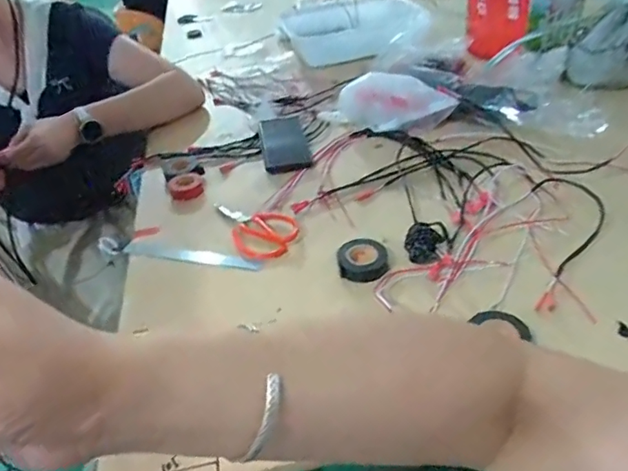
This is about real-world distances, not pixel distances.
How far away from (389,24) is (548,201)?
71.3cm

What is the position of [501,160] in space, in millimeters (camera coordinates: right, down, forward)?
(279, -112, 752)

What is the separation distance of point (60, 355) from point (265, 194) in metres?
0.60

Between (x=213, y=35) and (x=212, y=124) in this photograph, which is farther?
(x=213, y=35)

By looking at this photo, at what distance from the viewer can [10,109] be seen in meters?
1.03

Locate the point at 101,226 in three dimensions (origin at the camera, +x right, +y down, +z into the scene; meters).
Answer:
(-0.448, -0.020, 1.055)

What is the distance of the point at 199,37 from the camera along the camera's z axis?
1533mm

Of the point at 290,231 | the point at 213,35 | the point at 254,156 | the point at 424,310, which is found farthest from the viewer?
the point at 213,35

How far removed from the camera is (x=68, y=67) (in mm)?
1048

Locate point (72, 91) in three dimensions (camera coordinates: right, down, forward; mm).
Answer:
(-508, -304, 1053)

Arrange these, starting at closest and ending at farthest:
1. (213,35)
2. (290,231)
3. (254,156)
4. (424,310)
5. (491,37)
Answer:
(424,310)
(290,231)
(254,156)
(491,37)
(213,35)

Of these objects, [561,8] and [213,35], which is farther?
[213,35]

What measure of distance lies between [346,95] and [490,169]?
10.51 inches

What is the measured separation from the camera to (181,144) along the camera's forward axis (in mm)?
1100

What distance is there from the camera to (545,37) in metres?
1.01

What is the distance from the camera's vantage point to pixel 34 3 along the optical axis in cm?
101.0

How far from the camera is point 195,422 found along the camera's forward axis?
0.711 ft

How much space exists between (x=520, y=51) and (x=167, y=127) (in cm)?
72.4

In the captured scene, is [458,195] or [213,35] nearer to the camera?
[458,195]

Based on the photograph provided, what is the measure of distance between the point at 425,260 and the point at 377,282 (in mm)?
61

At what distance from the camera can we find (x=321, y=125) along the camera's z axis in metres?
0.91

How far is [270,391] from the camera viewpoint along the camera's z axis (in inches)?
8.69

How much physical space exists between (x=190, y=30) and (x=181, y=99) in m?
0.60
